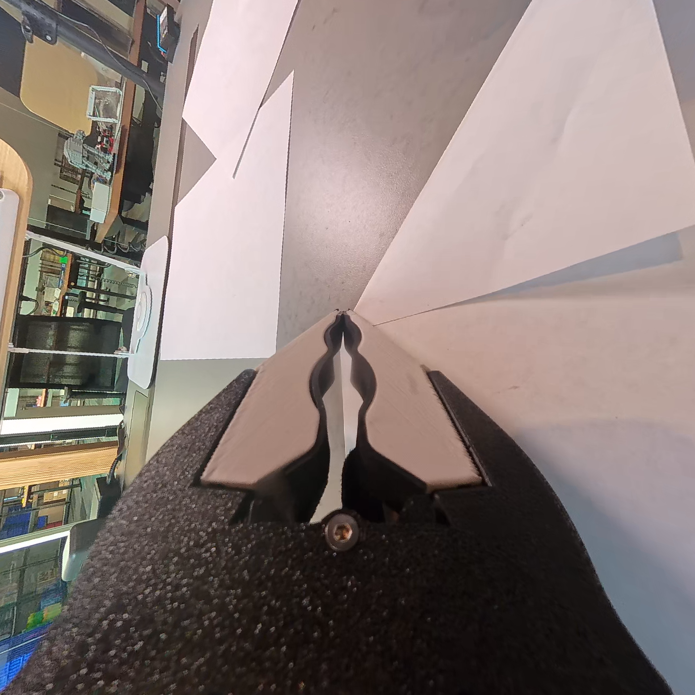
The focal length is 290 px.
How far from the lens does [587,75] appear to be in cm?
9.1

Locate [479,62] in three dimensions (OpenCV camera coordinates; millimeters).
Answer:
(53, -114, 116)

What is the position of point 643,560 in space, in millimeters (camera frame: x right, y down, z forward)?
(74, 53, 73)

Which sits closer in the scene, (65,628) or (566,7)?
(65,628)

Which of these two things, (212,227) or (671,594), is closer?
(671,594)

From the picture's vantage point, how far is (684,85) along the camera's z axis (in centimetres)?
7.6

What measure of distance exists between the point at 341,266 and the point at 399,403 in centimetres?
10.0

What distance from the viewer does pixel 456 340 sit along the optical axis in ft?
0.37

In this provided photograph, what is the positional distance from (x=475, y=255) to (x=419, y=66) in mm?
102

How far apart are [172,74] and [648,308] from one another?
29.76 inches

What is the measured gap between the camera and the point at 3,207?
1.053 feet

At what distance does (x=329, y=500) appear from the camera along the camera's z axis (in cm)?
15.0

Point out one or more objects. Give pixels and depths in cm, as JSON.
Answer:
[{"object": "sheet", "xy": [545, 169], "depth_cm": 9.7}]

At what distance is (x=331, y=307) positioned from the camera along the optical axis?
0.539 feet

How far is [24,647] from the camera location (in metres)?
3.00

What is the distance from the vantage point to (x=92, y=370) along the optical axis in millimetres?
1866

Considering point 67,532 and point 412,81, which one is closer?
point 412,81

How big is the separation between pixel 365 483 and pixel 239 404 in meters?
0.08
